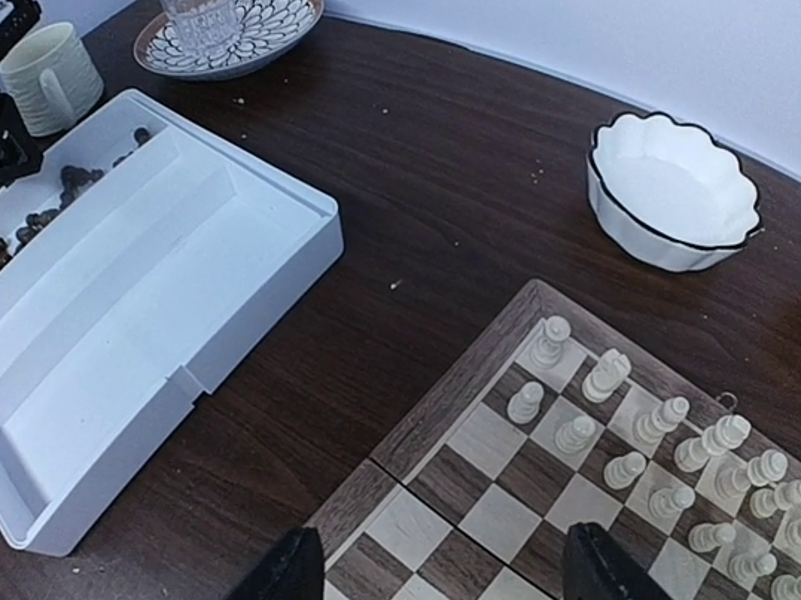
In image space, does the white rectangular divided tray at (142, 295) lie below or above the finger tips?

above

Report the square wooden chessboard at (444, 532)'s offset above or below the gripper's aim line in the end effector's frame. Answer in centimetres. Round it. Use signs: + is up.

-11

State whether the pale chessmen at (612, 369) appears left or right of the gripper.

right

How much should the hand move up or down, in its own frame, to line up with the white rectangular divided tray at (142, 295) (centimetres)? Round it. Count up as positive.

-4

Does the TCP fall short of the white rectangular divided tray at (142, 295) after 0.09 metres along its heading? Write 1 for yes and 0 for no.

1

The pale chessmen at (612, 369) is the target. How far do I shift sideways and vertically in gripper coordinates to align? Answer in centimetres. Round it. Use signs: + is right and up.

8, -4

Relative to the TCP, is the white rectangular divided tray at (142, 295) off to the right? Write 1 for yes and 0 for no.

0

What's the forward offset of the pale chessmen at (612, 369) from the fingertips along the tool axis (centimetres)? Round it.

13

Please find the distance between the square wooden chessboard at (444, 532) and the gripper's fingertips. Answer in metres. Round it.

0.14

